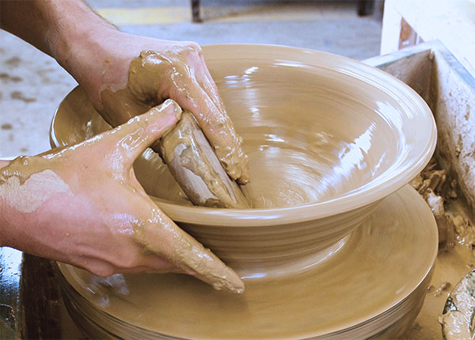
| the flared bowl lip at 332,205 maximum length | 0.295 m |
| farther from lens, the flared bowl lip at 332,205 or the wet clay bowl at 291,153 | The wet clay bowl |
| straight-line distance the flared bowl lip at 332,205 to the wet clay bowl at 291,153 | 0.230 m |
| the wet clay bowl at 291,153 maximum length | 0.358 m |
